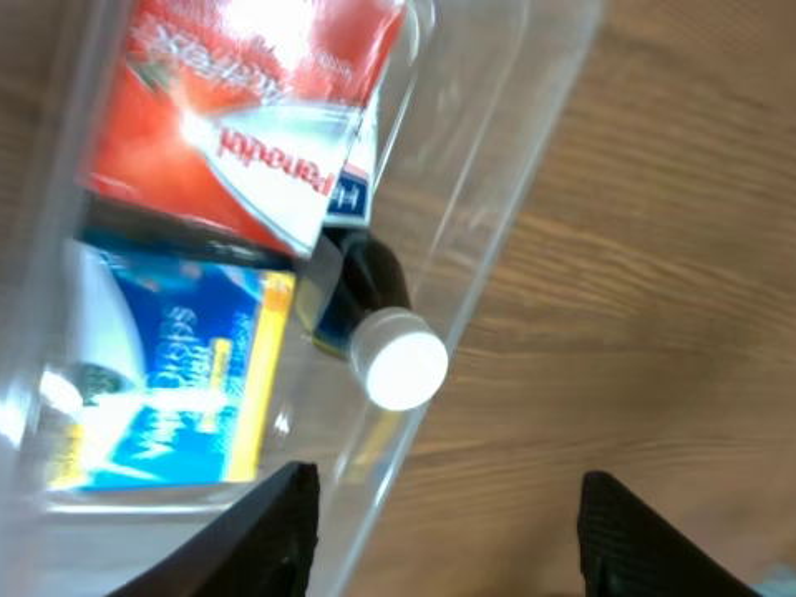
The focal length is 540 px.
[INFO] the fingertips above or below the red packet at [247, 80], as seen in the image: Below
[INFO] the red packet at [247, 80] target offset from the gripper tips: Left: 0.061 m; up: 0.060 m; forward: 0.106 m
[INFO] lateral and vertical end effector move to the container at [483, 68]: Right: 0.019 m; up: 0.057 m
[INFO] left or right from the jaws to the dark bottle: Left
